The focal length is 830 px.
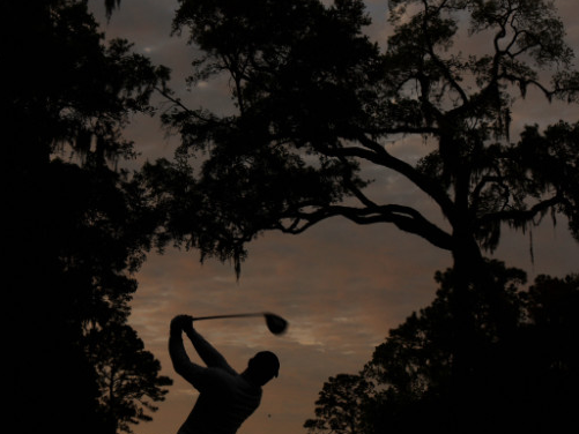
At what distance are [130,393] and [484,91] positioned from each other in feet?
88.5

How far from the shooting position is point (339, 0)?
21.9 metres

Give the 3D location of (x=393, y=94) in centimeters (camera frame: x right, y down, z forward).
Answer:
(303, -358, 2429)

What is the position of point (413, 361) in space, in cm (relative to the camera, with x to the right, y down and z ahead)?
(657, 771, 4417)

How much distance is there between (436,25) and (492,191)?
17.1 feet

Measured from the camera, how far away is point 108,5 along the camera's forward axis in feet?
62.2

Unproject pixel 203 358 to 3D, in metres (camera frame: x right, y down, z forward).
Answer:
(-0.52, 0.86, 5.01)

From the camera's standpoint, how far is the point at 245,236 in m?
23.5

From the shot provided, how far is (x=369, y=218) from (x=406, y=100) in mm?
3621

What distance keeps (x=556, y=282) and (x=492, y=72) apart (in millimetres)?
16792

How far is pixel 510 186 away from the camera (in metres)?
23.8

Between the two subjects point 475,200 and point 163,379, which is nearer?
point 475,200

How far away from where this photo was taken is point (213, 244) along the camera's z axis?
23.4 metres

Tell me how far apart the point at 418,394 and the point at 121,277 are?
23.0m

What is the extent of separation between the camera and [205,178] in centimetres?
2299

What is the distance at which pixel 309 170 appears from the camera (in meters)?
23.5

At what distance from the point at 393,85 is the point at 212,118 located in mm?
5431

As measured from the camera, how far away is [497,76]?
2484 cm

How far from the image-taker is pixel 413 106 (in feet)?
79.0
